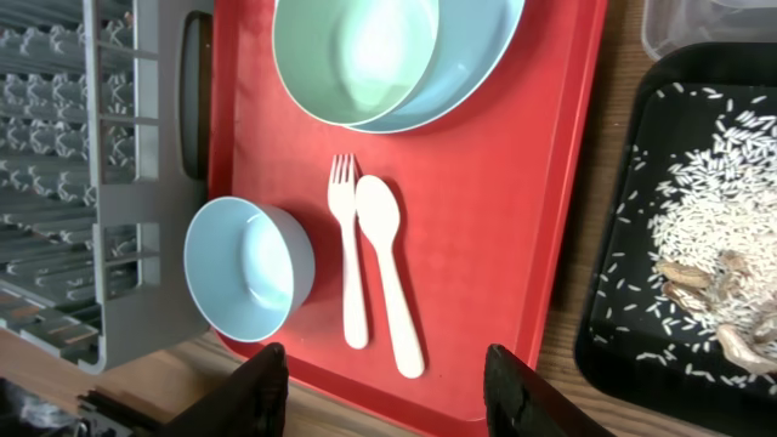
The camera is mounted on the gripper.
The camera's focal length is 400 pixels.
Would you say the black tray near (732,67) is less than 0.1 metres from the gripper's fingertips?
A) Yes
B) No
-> B
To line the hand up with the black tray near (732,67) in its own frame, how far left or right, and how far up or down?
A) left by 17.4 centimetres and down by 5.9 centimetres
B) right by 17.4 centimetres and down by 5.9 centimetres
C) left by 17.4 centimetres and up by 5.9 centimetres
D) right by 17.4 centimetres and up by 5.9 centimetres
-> D
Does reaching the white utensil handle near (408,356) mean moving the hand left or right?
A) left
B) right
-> B
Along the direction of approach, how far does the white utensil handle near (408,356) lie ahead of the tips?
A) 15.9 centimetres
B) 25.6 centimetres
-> A
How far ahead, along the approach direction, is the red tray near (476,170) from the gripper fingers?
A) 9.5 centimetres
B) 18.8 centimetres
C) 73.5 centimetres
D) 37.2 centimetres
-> B
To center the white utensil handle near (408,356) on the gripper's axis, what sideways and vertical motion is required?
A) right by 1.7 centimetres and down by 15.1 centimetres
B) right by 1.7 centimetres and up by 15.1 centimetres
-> A
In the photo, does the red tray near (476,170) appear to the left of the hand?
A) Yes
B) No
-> B
